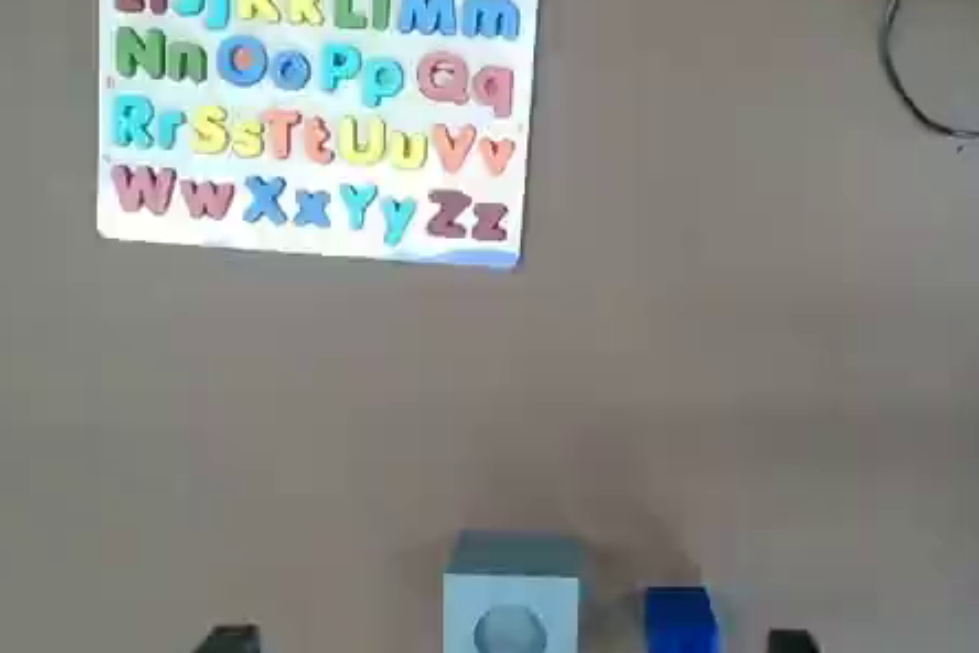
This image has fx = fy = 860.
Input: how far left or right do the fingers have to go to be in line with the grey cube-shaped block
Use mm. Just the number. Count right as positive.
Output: -35
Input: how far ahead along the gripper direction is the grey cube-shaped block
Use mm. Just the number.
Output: 396
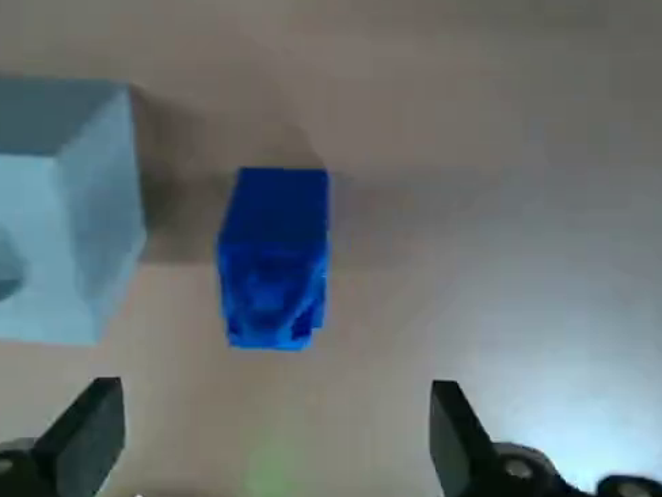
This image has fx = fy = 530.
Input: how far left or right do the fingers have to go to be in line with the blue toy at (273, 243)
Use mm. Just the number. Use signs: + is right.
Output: -6
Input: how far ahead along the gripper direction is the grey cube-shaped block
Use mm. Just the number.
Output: 44
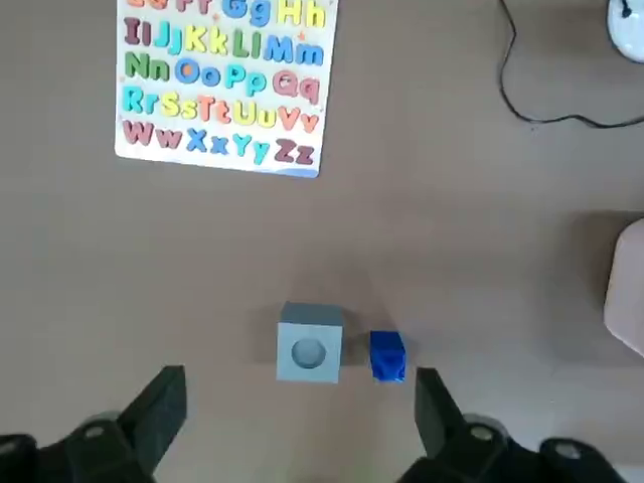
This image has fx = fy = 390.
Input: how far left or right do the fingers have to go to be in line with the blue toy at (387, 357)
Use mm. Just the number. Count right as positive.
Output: +94
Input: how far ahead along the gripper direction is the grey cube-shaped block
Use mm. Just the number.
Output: 383
